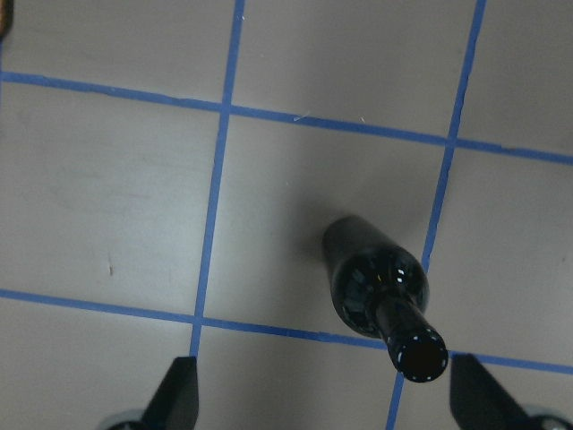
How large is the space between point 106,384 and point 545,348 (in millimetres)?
515

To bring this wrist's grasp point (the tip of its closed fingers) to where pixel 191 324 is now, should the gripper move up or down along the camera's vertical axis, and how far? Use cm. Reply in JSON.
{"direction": "down", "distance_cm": 6.8}

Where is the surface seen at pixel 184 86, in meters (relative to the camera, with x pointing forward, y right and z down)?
(0.431, -0.110, -0.133)

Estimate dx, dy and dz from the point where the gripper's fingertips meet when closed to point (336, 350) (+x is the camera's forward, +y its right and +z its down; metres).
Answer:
(0.318, 0.041, 0.099)

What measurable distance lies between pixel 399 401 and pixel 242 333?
0.667ft

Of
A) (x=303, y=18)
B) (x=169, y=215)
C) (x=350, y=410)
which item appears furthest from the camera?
(x=350, y=410)

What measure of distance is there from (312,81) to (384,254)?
21.4cm

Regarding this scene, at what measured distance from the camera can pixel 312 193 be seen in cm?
44.9

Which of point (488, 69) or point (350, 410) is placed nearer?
point (488, 69)

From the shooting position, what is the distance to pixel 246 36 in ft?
1.39

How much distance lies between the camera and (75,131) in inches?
17.25

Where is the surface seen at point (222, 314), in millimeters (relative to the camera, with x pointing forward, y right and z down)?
(471, -77, 115)

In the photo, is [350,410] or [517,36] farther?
[350,410]

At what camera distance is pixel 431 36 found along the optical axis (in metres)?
0.42

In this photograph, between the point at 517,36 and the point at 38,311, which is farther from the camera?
the point at 38,311

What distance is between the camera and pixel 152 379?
0.48 metres

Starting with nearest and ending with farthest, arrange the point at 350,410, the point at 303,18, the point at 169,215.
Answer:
the point at 303,18
the point at 169,215
the point at 350,410

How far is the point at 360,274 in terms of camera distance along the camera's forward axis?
0.30m

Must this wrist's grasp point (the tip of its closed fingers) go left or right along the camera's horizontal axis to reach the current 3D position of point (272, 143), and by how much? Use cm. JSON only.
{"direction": "left", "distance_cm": 3.1}

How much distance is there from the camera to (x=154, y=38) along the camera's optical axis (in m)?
0.42

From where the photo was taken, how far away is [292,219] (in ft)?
1.49

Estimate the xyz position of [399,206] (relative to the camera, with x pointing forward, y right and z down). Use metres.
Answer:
(0.452, 0.119, -0.008)

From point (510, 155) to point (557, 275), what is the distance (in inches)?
5.85

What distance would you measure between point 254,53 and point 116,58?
0.14 meters

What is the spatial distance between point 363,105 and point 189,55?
18.7cm

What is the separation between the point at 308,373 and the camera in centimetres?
48.3

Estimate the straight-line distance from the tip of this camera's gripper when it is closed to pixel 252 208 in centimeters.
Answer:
30.3
